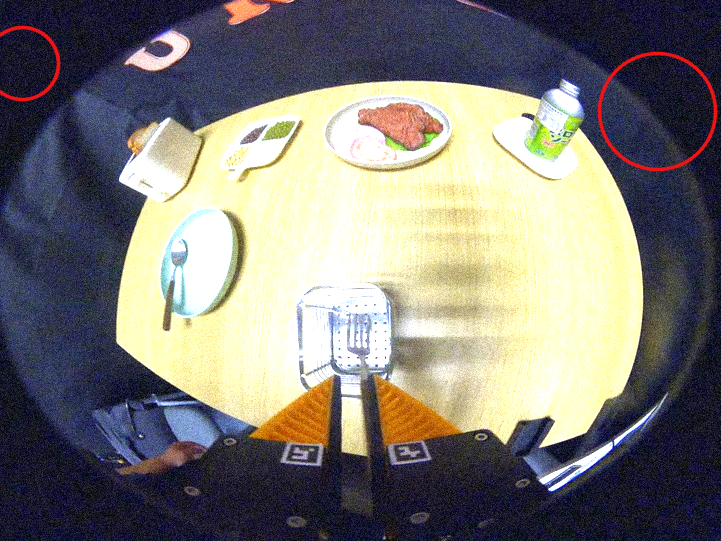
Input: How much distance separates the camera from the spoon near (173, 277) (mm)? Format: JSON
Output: {"value_mm": 360}
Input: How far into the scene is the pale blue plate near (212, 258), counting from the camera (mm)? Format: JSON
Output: {"value_mm": 351}
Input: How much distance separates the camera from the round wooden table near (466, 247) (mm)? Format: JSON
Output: {"value_mm": 275}
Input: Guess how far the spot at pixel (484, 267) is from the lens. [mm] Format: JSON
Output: {"value_mm": 264}
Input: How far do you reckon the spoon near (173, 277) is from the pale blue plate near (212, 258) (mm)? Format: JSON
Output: {"value_mm": 110}
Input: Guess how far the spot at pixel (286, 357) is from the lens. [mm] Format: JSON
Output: {"value_mm": 294}
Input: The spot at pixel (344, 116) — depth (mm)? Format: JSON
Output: {"value_mm": 352}
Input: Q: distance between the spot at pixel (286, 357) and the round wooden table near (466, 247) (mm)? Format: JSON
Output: {"value_mm": 277}
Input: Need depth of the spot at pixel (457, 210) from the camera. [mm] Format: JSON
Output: {"value_mm": 288}
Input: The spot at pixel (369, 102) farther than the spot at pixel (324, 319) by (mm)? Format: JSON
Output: {"value_mm": 77}
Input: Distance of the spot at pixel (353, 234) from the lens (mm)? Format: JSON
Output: {"value_mm": 313}
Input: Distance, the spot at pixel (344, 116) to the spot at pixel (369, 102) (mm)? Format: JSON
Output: {"value_mm": 58}
